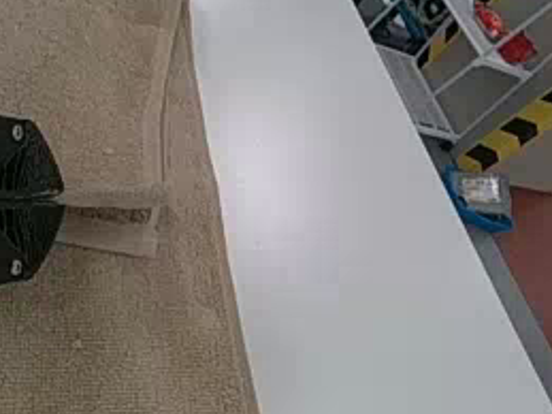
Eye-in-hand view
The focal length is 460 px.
depth at point (x=69, y=171) (m): 0.249
depth at point (x=431, y=393) (m): 0.316
depth at point (x=363, y=355) (m): 0.303
depth at point (x=350, y=133) (m): 0.431
depth at point (x=501, y=346) (m): 0.380
depth at point (x=297, y=114) (m): 0.404
depth to point (x=546, y=84) (m): 1.999
